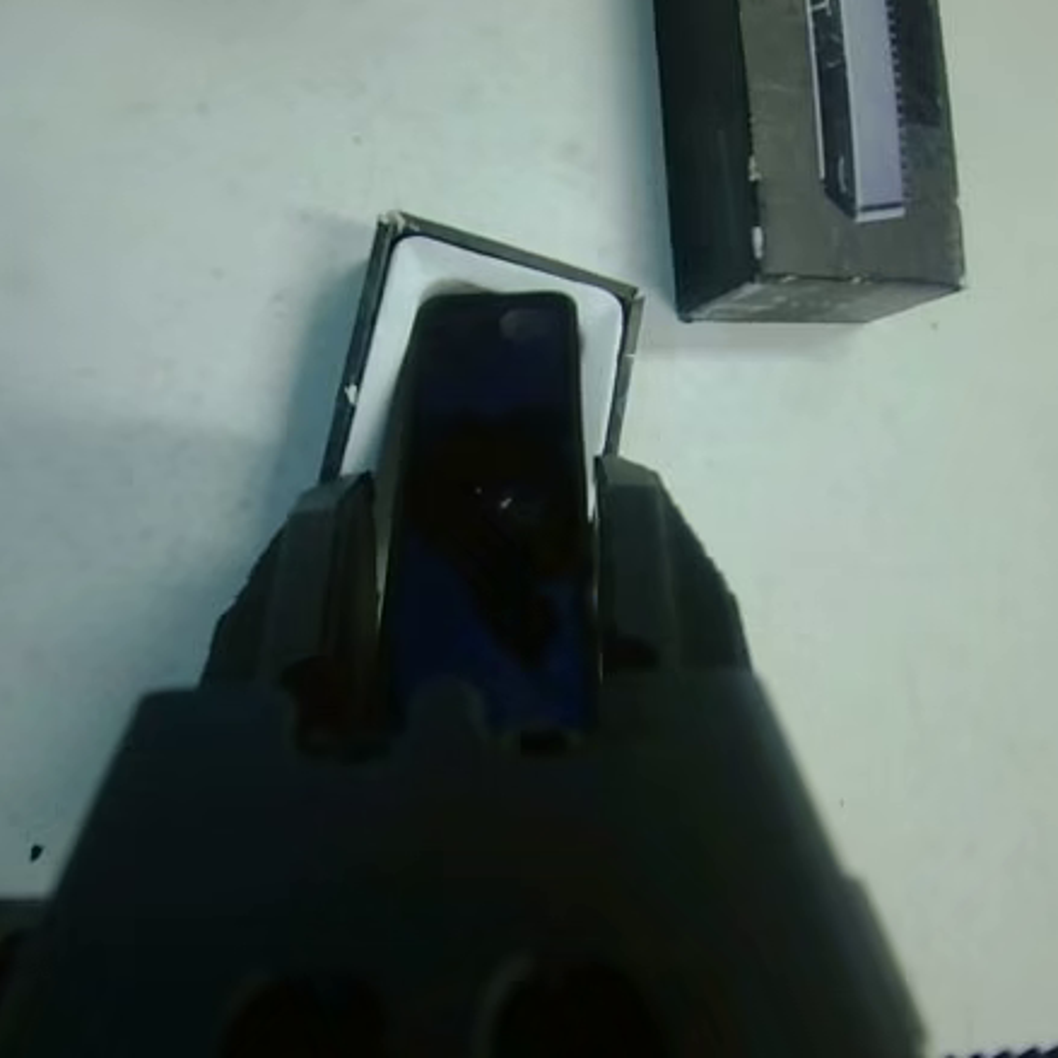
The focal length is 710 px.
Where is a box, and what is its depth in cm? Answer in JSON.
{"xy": [798, 20], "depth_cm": 14.1}
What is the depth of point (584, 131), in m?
0.154
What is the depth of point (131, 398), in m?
0.128
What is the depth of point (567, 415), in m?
0.108
